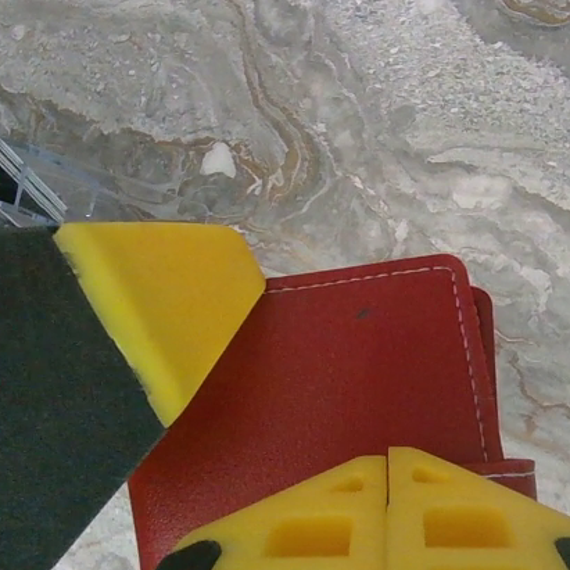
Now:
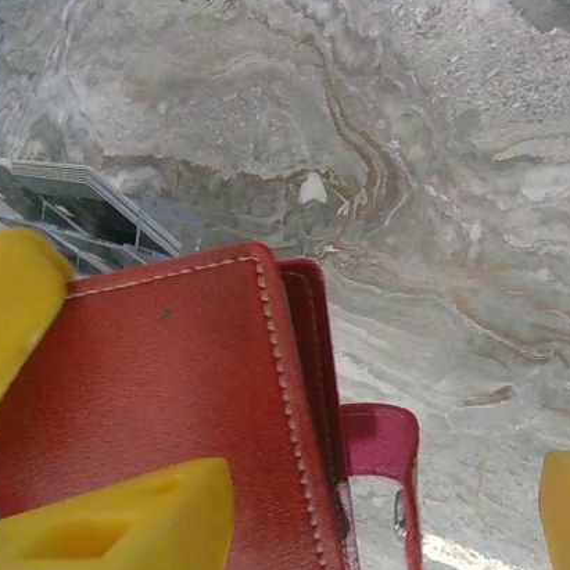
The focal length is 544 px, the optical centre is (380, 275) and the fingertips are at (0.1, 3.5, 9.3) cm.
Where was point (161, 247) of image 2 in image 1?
[43, 209]
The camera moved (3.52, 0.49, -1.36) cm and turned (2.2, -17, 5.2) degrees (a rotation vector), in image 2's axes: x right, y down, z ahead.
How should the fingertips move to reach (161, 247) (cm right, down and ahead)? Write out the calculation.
In image 1: (43, 209)
Lens distortion: small
Without the rotation = (43, 209) rotated by (-2.2, 17, -5.2) degrees = (234, 257)
Shift in x = 234 − 161 = 73 px
Pixels from centre = 234 − 380 = -146 px
Depth = (focal length × move right − pixels from centre × move ahead) ÷ shift = (544 × 3.52 − (-146) × (-1.36)) ÷ 73 = (1914.88 − 198.56) ÷ 73 = 1716.32 ÷ 73 = 23.5 cm
Right of the camera = (x − centre x) × depth ÷ focal length = (161 − 380) × 23.5 ÷ 544 = -9.5 cm
Down from the camera = (y − centre y) × depth ÷ focal length = (247 − 275) × 23.5 ÷ 544 = -1.2 cm
From the fingertips = (right, down, depth) − fingertips = (-9.5, -1.2, 23.5) − (0.1, 3.5, 9.3) = (-9.6, -4.7, 14.2) cm
Is that point where the fingertips would close? no
